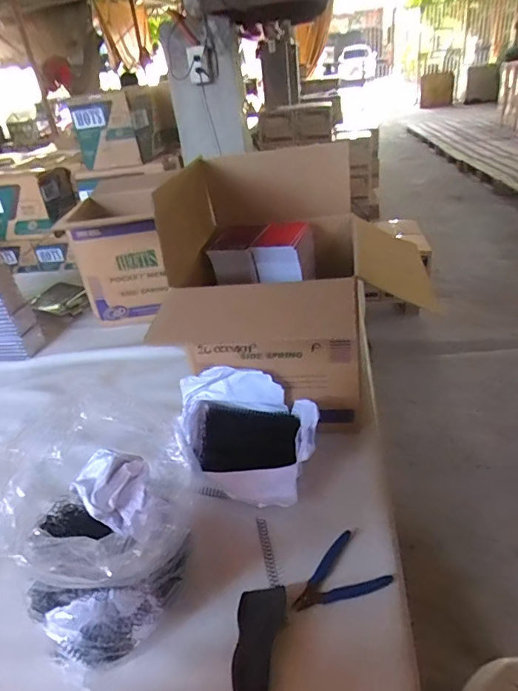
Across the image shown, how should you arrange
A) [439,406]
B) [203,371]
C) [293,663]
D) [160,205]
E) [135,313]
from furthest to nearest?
1. [439,406]
2. [135,313]
3. [203,371]
4. [160,205]
5. [293,663]

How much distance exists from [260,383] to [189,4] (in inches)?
59.08

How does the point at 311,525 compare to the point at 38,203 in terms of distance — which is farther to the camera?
the point at 38,203

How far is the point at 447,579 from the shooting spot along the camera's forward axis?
139.9cm

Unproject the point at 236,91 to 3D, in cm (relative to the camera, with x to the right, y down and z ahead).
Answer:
(-8.1, -90.8, 166.1)

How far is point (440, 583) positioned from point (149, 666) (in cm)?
115.9

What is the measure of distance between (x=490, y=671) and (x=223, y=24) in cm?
184.8

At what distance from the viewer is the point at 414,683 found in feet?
1.608

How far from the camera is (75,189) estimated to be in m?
2.067

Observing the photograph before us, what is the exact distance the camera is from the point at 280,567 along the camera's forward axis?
0.598m

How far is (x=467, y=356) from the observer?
7.369ft

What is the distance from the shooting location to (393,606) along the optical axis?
1.797 feet

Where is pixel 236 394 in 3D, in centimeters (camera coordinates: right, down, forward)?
(-3.7, 8.1, 76.3)

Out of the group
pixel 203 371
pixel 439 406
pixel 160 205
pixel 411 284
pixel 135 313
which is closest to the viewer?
pixel 160 205

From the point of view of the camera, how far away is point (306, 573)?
59.3cm

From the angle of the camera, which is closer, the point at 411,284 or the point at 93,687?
the point at 93,687

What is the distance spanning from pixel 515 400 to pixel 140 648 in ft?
6.039

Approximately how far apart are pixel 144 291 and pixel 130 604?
30.76 inches

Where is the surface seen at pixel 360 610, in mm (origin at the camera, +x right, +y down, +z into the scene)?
(120, 312, 546)

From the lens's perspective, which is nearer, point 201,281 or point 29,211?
point 201,281

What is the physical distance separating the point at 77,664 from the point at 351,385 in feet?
1.692

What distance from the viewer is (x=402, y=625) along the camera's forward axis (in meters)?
0.535

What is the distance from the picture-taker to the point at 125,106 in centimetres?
176.7
